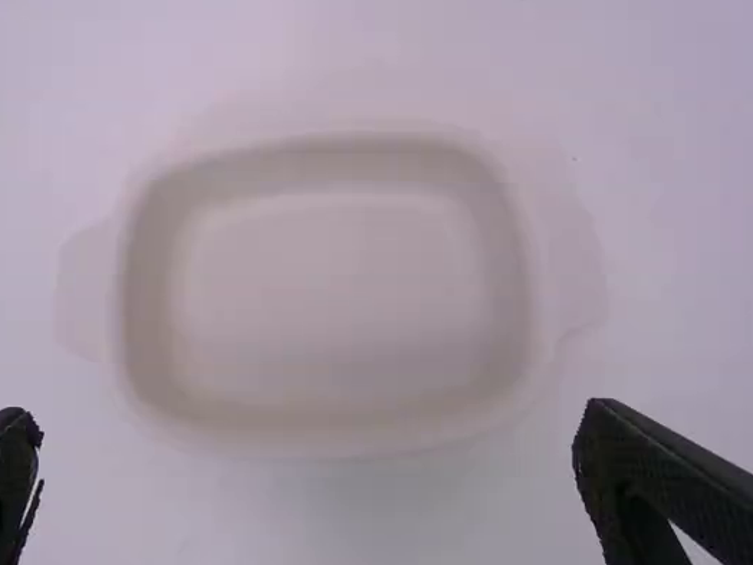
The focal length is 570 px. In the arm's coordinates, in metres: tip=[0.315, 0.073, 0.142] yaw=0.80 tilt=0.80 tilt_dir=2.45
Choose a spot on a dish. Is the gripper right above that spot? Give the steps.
Dish: at (332, 160)
Spot straight below the gripper: (341, 434)
Gap right in the picture ≈ -0.001 m
Gap up in the picture ≈ 0.129 m
Picture right, in the arm's axes = (cos(yaw), sin(yaw)) = (cos(0.80), sin(0.80)) = (0.697, 0.717)
Picture up, in the arm's axes = (-sin(yaw), cos(yaw)) = (-0.717, 0.697)
Move = gap right * picture right + gap up * picture up = -0.001 * (0.697, 0.717) + 0.129 * (-0.717, 0.697) = (-0.093, 0.089) m
Target = tip + move = (0.315, 0.073) + (-0.093, 0.089) = (0.222, 0.162) m
Length of the move = sqrt((-0.093)^2 + 0.089^2) = 0.129 m
Lined up (within 0.02 m)? 0.129 >= 0.02, so no
